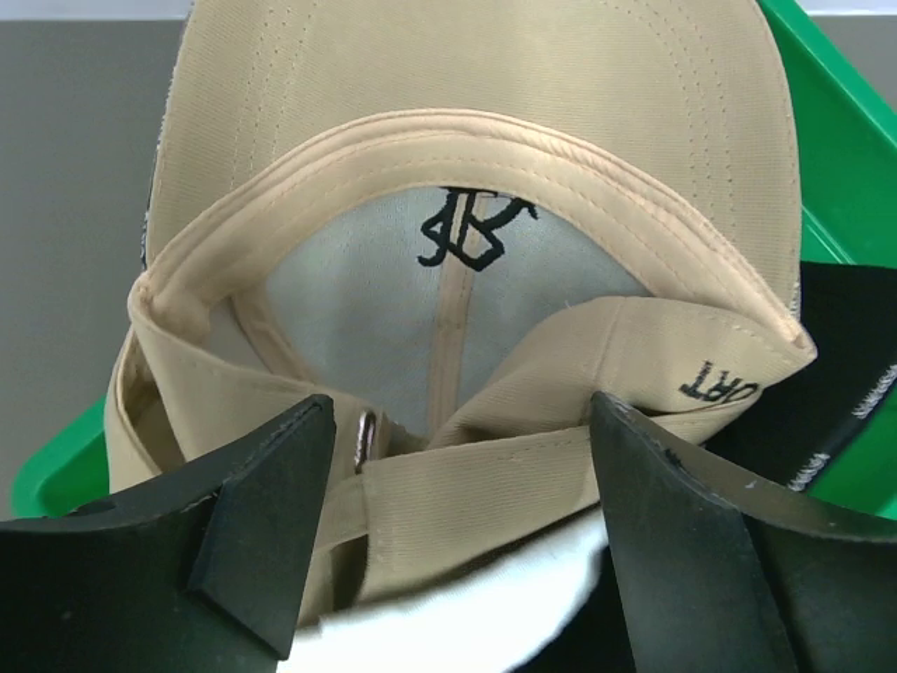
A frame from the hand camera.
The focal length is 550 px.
Suppose the frame gets spun around a half turn. Would the tan cap seen at 463,168 then be to the left or right of the black cap seen at 841,422?
right

In a top-to-bottom list of what's in the photo, would the tan cap seen at 463,168 be placed after the black cap seen at 841,422?
no

Should the operator aim the camera further right or left to frame the black cap seen at 841,422 in the middle?
right

Which thirds line would the green tray seen at 841,156 have to cross the centre of the frame to reach: right or left?
left

When handing tools across in bottom-to-top image order, which of the black cap seen at 841,422 or the tan cap seen at 463,168 passes over first?
the black cap

